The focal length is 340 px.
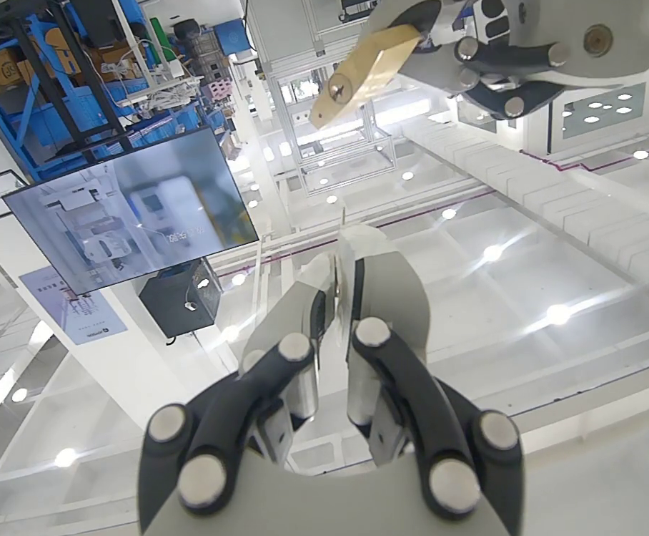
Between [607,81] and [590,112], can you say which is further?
[590,112]

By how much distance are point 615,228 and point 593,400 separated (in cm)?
208.0

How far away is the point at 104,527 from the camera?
3.822 meters

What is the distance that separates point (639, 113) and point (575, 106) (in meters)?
1.117

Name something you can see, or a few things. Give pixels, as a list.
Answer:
- keyhole [340,83]
- thin key [344,215]

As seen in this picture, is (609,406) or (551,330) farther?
(551,330)

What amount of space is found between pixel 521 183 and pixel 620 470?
11.915 feet

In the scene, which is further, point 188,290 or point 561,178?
point 561,178

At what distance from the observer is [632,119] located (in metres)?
5.089

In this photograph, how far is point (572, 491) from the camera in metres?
3.331

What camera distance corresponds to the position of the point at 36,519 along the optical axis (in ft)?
12.630

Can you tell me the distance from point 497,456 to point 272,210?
5.759 metres

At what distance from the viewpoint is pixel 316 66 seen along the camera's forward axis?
9.114ft

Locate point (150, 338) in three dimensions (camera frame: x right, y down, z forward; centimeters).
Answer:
(-145.8, 60.7, 290.7)

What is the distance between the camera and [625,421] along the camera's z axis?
356.9 centimetres

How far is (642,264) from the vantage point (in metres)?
3.733

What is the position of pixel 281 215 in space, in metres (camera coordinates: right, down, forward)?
(-0.645, -0.874, 5.752)

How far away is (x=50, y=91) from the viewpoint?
1.803m
